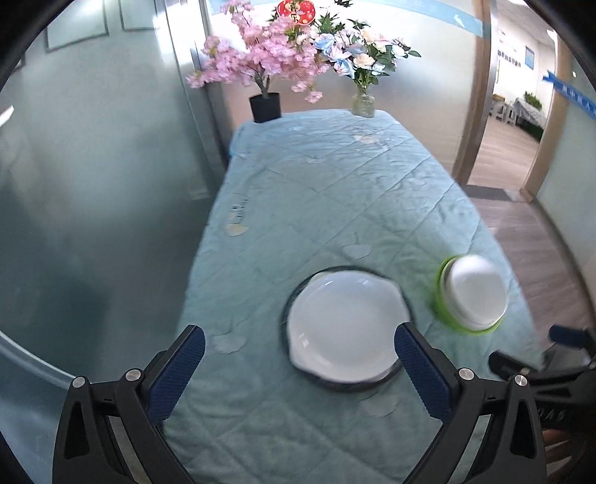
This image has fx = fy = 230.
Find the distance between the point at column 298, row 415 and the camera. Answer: 218 mm
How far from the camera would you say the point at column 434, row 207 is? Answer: 403 mm
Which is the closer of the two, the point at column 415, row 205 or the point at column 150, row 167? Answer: the point at column 415, row 205
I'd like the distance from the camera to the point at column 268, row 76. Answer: 682 mm
